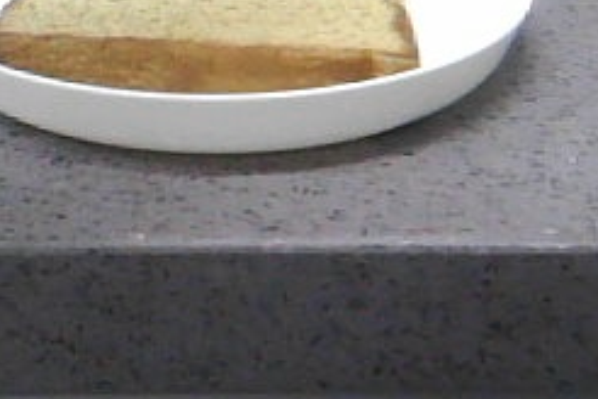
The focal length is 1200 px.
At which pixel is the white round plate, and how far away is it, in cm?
(472, 1), 37.7 cm
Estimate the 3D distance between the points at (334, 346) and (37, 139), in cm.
9.1
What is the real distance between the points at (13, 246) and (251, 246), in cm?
5.2
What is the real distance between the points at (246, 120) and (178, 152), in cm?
2.0
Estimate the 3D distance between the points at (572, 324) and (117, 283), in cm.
10.1
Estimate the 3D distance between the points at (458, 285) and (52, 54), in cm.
11.8
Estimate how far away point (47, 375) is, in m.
0.271
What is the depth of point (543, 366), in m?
0.271
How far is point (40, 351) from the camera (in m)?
0.268
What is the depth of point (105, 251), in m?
0.260
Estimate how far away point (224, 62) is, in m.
0.303
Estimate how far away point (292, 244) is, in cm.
26.0
